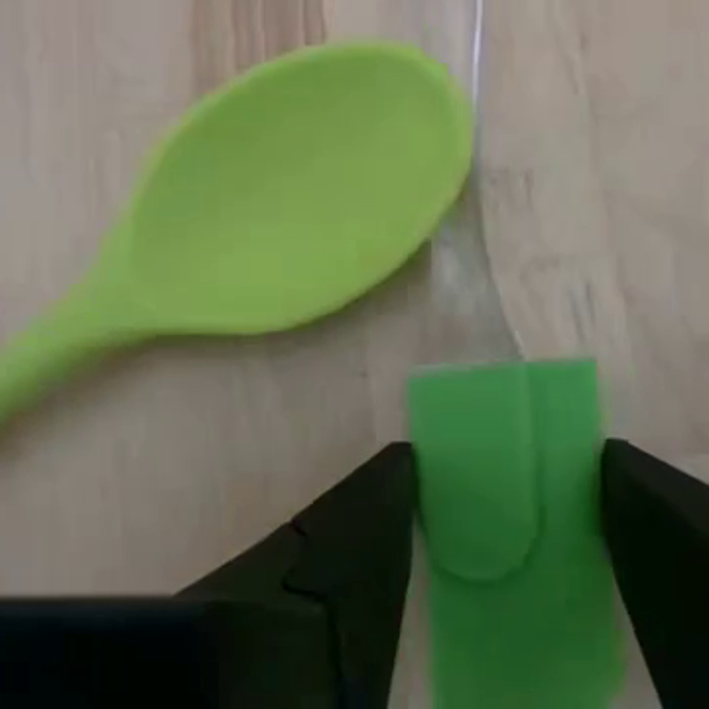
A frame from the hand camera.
(1) Exchanging the lime green spoon @ (x=282, y=188) with the dark green spatula @ (x=511, y=426), does the lime green spoon @ (x=282, y=188) travel toward the image's right or left side?
Solution: right
(2) When a scanner sweeps this picture from top to bottom, does it reach the lime green spoon @ (x=282, y=188) earlier than the dark green spatula @ (x=511, y=426)?
Solution: yes
(3) If you traced a finger across the picture starting from its right side, would it hit the lime green spoon @ (x=282, y=188) after the dark green spatula @ (x=511, y=426)?
Solution: yes
(4) In a y-up frame laid over the photo, is the y component of the offset vector from the lime green spoon @ (x=282, y=188) toward the dark green spatula @ (x=511, y=426) negative or positive?
Solution: negative
